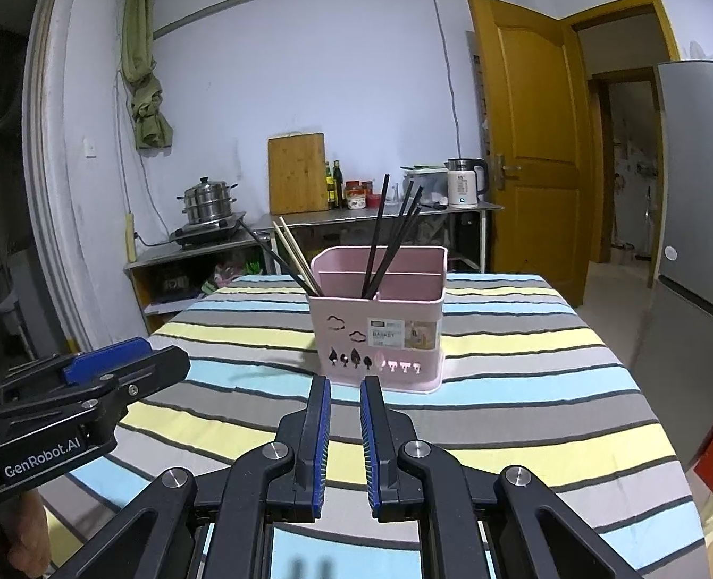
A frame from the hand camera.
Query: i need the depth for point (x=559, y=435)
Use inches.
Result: 9.7
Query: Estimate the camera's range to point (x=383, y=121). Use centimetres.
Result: 167.4
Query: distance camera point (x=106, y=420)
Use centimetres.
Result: 8.2
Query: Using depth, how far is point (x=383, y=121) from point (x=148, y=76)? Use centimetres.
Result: 139.0
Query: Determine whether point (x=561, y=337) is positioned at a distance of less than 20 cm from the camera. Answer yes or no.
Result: No.
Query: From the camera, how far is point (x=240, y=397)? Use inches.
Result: 13.9
